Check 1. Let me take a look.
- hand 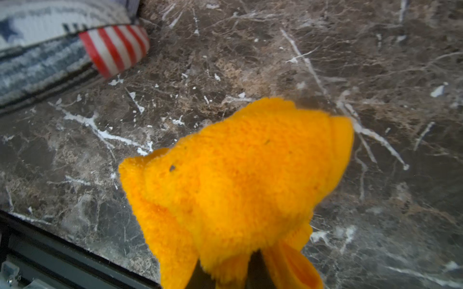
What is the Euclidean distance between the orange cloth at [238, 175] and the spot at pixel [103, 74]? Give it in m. Roughly 0.085 m in a straight line.
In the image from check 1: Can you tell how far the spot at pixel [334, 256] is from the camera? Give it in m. It's roughly 0.157 m from the lens.
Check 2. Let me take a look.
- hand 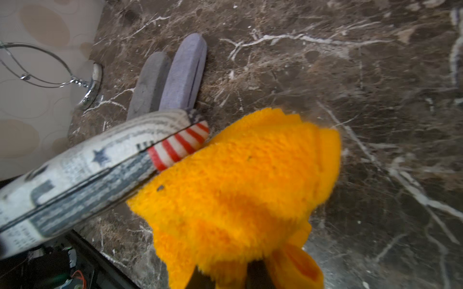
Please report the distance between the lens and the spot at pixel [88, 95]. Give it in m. About 0.464 m.
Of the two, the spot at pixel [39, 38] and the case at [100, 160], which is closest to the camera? Going with the case at [100, 160].
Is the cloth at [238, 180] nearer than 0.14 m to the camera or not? Yes.
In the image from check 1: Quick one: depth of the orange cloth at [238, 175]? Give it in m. 0.061 m or so.
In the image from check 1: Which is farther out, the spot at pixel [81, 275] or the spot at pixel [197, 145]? I'd go with the spot at pixel [81, 275].
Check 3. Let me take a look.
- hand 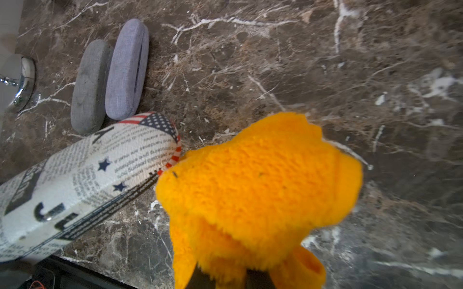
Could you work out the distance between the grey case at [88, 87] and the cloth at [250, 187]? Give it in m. I'd say 0.354 m.
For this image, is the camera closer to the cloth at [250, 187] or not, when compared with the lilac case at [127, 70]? Yes.
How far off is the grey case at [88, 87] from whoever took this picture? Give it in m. Looks like 0.283 m.
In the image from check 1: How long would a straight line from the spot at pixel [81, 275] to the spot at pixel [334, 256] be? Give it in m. roughly 0.319 m
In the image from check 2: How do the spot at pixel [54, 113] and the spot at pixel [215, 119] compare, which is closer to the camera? The spot at pixel [215, 119].
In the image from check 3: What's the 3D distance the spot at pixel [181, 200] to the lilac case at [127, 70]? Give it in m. I'd say 0.264 m.
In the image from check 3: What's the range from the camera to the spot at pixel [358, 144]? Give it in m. It's about 0.174 m away.
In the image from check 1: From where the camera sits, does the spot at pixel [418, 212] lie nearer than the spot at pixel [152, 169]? No.
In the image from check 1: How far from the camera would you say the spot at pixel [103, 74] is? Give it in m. The camera is 0.084 m from the spot at pixel [103, 74].
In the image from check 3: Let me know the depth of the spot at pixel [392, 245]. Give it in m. Maybe 0.157 m.
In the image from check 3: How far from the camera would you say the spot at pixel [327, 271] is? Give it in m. It's roughly 0.172 m from the lens.
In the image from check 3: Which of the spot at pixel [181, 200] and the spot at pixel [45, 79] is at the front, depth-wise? The spot at pixel [181, 200] is nearer the lens.
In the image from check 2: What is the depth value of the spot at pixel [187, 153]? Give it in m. Somewhere near 0.086 m.
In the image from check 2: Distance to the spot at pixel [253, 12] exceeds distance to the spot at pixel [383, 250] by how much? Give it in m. Roughly 0.115 m.
